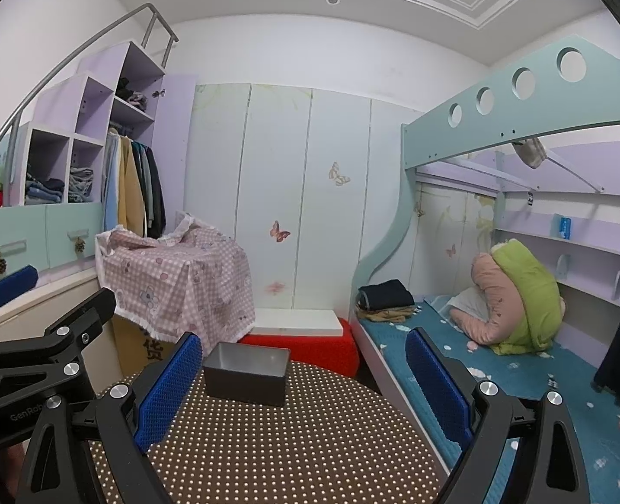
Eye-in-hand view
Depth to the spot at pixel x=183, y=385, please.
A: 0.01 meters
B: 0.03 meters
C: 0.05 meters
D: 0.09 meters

D

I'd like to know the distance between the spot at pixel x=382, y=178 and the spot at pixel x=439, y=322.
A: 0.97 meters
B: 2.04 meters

A

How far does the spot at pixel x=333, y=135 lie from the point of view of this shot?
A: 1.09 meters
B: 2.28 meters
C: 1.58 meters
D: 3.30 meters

C

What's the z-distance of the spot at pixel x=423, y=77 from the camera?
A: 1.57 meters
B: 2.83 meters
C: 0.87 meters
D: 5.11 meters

A

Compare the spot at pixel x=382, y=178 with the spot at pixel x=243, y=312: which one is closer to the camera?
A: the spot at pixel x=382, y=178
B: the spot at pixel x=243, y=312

B

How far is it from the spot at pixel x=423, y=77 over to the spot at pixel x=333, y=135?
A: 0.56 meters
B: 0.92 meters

B

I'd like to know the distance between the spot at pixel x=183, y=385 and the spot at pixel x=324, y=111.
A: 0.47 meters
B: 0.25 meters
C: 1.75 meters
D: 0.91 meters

C

